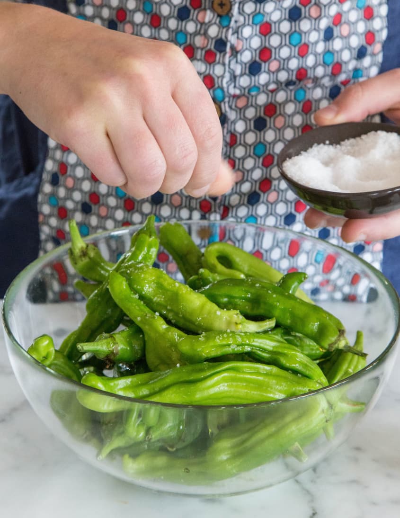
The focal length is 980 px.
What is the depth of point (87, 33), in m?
0.500
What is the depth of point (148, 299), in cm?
49.3
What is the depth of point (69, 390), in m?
0.421
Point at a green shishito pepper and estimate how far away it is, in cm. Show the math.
Pixel: (199, 386)
Opposite edges: (76, 395), (321, 384)
Span in the image = sqrt((321 - 76)^2 + (395 - 384)^2) = 245 px
Actual span ≈ 11.0 cm
Depth = focal length * actual span / span in the image = 980 * 11.0 / 245 = 44.0 cm
